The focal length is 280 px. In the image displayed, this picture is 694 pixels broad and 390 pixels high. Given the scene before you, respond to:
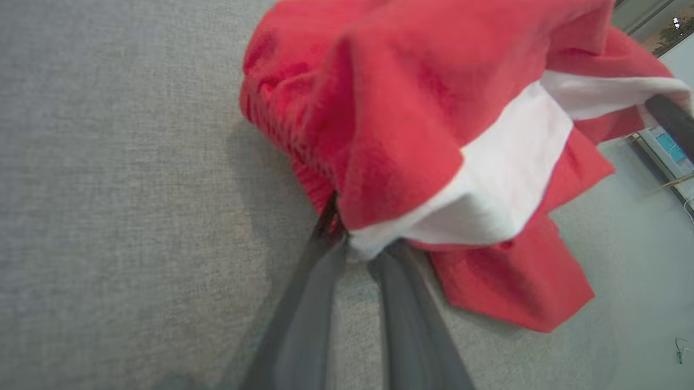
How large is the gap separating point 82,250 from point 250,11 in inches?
6.73

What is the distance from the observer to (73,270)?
0.078 m

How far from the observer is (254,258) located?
105 millimetres

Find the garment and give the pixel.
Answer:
[412,103]

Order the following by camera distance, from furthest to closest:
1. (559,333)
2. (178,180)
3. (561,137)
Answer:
(559,333)
(561,137)
(178,180)

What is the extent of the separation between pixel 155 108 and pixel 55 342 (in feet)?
0.286

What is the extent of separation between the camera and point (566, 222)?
27.1 cm

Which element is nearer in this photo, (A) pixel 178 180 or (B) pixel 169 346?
(B) pixel 169 346

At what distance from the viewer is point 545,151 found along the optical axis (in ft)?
0.372

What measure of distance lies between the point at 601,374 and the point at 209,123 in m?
0.328

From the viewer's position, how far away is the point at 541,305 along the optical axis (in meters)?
0.140

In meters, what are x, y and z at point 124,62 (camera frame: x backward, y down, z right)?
(-0.113, -0.058, -0.098)

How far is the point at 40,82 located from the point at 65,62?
1.4 centimetres

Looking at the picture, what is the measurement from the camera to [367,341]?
11.5 centimetres

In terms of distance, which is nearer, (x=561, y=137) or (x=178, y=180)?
(x=178, y=180)

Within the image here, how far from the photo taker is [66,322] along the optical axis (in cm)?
7.3

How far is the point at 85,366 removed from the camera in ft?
0.234

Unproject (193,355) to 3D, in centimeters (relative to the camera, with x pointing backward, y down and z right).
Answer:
(-8.5, 5.0, -4.8)
